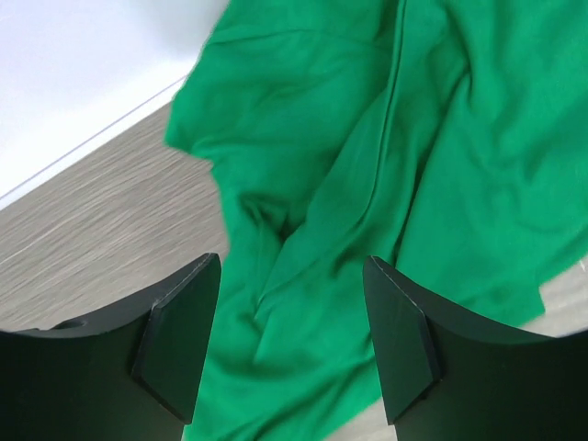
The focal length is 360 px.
[request] Give me the depth of the spot at <220, 313>. Answer in cm. A rough figure will do.
[reply] 25
[request] Camera-to-spot at <386, 206> range in cm? A rough figure will do.
[reply] 22
[request] From the camera, how far is the spot at <96, 315> in cm? A rough figure will do.
[reply] 8
[request] How far into the scene is the spot at <372, 358>, counting from the camera in cm? A rough figure will do.
[reply] 23
[request] Would you say the spot at <107, 138> is behind the spot at <401, 209>, depth-wise, from the camera's view?
[reply] Yes
[request] Please tell me the depth of the spot at <356, 221> as seen from the camera. Answer in cm. A rough figure will do.
[reply] 21
[request] what is distance between the spot at <356, 221> and the spot at <96, 315>
Answer in cm. A rough figure will do.
[reply] 16
